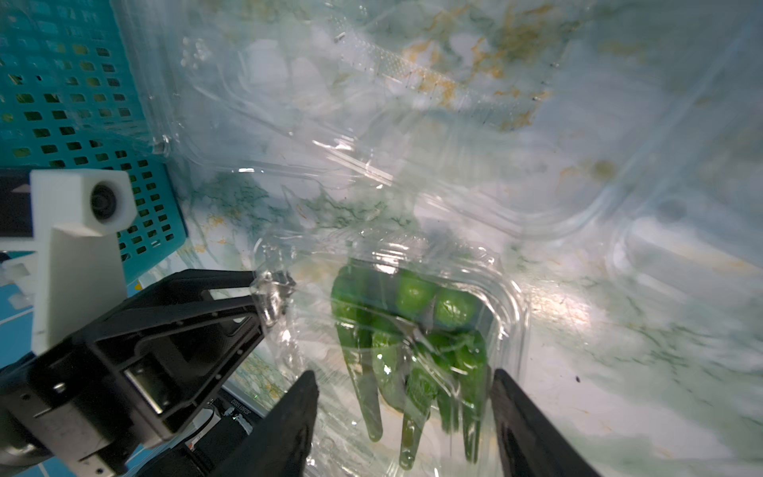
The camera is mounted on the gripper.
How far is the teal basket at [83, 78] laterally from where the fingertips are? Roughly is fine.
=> Just about 10 inches left.
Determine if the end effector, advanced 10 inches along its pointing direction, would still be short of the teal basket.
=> no
